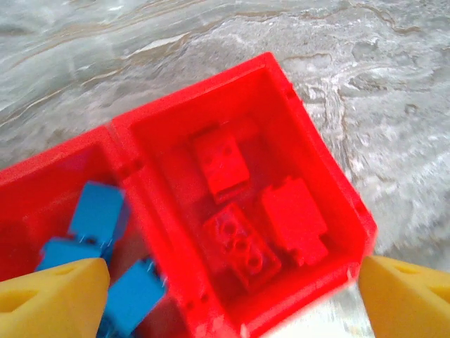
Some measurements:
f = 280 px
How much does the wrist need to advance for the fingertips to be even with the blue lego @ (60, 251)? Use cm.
8.2 cm in the pointing direction.
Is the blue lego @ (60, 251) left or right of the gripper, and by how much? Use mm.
Close to 124 mm to the left.
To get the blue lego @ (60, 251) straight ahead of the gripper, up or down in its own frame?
Go down.
